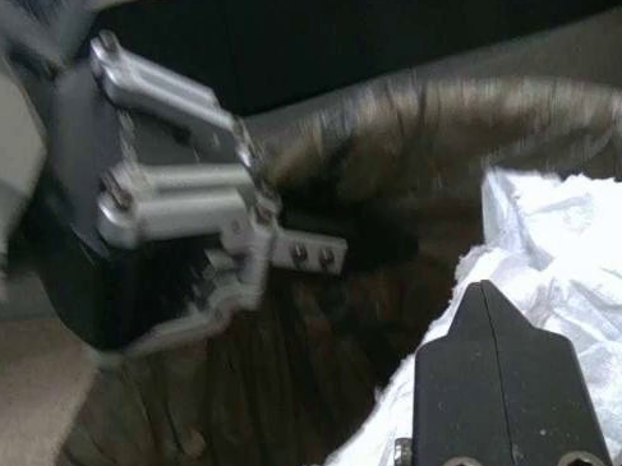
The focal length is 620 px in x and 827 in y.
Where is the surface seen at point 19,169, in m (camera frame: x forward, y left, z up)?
(0.285, 0.117, 0.019)

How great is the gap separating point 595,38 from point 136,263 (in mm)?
733

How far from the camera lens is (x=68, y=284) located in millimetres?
296

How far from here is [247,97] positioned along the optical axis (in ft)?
2.459

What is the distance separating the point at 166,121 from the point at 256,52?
436 mm

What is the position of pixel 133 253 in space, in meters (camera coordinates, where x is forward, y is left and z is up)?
(0.287, 0.074, -0.007)

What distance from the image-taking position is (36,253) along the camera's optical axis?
0.972 feet

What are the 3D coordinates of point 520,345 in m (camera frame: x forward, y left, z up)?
(0.126, -0.044, -0.018)

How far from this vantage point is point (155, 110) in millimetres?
306

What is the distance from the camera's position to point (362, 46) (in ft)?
2.486

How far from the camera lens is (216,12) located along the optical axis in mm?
704

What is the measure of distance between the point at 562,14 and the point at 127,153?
667 mm

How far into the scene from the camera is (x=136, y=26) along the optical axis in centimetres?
69.2

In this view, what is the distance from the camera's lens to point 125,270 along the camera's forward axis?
0.946 ft

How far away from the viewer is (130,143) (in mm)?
296
